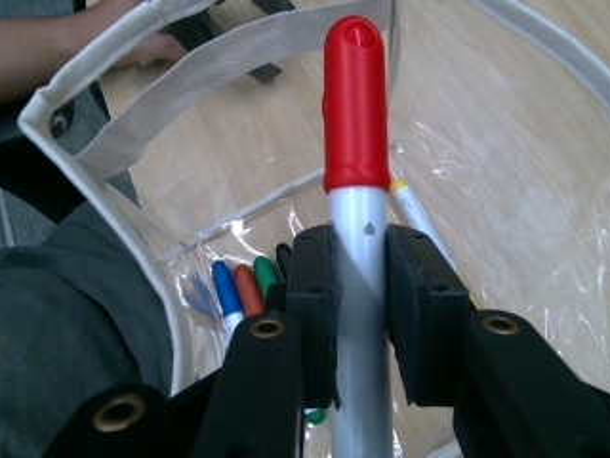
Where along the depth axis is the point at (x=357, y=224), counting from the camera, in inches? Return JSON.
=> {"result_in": 4.2}
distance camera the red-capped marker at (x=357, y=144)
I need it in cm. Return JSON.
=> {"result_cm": 11.3}
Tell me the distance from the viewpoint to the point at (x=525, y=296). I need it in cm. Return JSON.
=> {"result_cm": 31.6}
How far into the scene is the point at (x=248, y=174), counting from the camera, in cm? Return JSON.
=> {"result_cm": 37.5}
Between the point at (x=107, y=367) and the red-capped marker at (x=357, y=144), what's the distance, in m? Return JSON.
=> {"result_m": 0.309}
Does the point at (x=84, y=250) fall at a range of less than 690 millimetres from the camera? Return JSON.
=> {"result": true}
